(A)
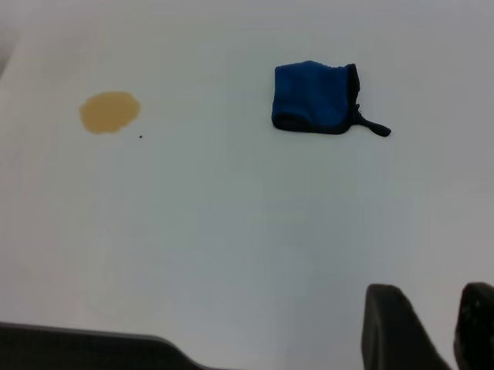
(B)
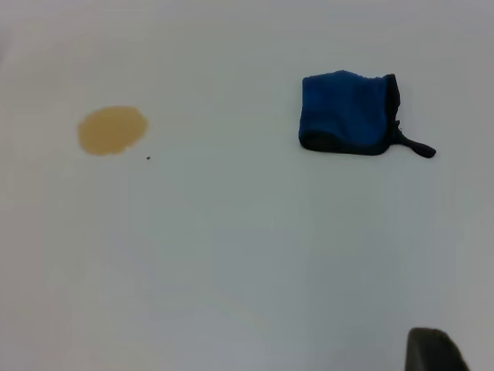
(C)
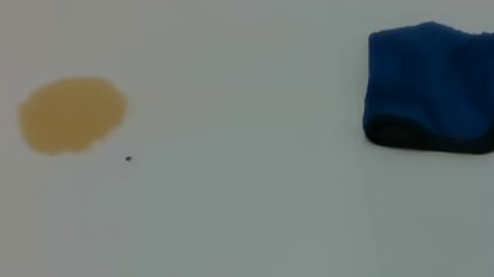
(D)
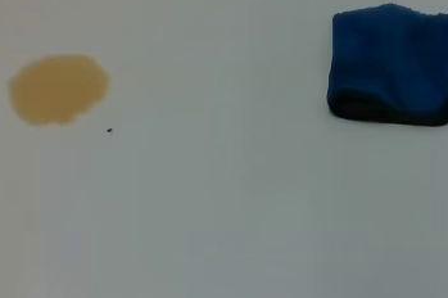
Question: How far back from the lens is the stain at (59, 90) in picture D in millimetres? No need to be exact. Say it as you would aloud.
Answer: Six hundred nineteen millimetres

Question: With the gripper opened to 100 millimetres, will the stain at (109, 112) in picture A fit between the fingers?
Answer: Yes

